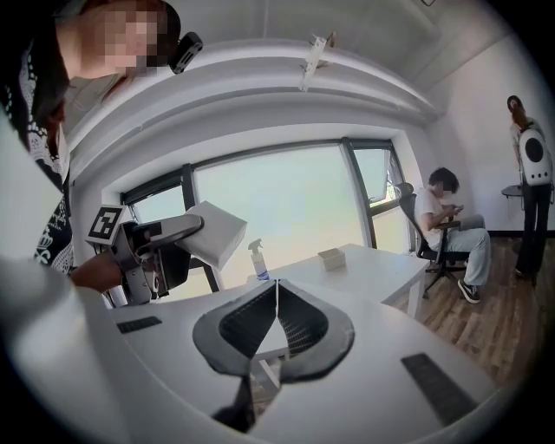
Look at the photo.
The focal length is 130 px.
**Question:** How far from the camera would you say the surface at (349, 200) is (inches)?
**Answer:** About 51.5 inches

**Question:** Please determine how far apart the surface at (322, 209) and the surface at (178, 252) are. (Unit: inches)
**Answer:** About 48.5 inches

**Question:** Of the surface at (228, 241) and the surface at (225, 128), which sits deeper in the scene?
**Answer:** The surface at (225, 128)

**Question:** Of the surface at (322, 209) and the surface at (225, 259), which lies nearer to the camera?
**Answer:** The surface at (225, 259)

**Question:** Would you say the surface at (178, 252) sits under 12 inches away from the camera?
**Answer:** Yep

